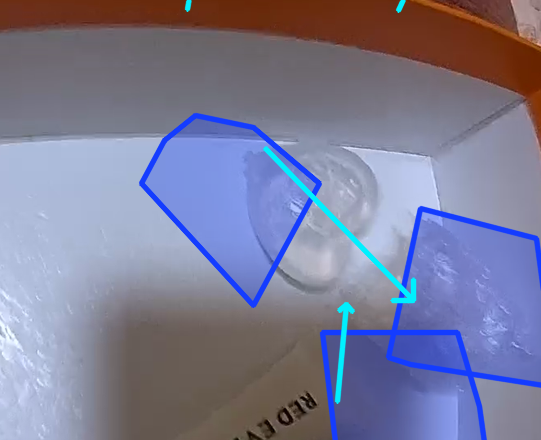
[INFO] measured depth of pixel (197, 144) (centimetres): 13.6
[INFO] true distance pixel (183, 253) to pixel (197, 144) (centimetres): 3.1
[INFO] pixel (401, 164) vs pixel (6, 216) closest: pixel (6, 216)
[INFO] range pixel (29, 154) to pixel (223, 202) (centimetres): 5.4
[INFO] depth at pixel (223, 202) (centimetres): 13.4
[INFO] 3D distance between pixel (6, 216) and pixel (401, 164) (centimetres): 11.4
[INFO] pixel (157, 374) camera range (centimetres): 11.6
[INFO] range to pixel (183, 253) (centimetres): 12.6
